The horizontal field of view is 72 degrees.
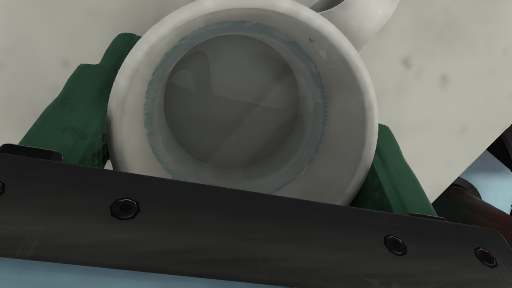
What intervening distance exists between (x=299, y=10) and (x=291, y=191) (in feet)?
0.23

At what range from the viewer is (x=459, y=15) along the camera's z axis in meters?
0.21

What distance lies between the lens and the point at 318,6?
0.15 m

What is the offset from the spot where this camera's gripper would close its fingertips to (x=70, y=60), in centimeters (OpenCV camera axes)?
(-9.3, -1.7, 3.8)

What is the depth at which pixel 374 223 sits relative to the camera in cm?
7.1

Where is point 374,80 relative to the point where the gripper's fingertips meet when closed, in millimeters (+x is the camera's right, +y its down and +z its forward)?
(79, -11, 64)

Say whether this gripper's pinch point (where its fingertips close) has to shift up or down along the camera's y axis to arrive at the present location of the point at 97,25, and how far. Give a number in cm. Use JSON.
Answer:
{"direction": "up", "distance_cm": 3.5}

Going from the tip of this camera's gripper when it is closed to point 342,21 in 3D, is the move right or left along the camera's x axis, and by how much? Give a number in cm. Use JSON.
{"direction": "right", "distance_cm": 3.3}

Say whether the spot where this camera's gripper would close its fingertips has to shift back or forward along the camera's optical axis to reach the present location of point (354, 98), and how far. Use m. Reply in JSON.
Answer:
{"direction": "back", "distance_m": 0.039}

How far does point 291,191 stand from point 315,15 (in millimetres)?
69

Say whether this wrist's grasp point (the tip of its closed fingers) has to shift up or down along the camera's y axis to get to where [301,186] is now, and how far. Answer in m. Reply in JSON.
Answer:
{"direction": "down", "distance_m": 0.044}

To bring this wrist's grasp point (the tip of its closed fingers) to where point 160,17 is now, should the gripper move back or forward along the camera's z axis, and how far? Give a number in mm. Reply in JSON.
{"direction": "forward", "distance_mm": 38}

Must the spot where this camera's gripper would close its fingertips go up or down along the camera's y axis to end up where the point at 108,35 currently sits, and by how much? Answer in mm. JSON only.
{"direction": "up", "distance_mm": 31}

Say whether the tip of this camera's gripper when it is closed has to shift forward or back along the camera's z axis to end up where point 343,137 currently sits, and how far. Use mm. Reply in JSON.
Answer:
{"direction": "back", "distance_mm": 26}

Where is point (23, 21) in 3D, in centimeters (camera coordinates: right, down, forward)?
(-12.0, -6.3, 18.0)

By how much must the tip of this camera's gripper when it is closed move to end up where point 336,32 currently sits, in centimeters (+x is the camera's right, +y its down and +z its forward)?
(2.9, -0.4, -5.2)

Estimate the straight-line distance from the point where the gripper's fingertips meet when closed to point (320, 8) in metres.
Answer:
0.05

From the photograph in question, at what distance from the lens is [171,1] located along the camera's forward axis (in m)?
0.19

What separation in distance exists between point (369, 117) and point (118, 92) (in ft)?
0.24

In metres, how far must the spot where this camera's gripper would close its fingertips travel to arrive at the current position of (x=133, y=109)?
0.05
